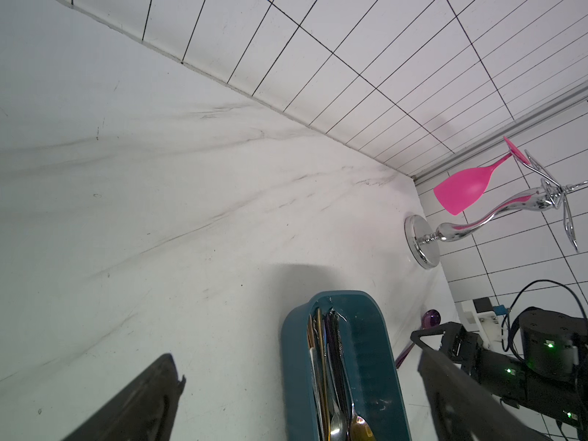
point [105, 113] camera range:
11.2 inches
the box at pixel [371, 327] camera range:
15.0 inches
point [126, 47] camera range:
13.1 inches
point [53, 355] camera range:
7.7 inches
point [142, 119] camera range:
12.2 inches
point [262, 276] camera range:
13.6 inches
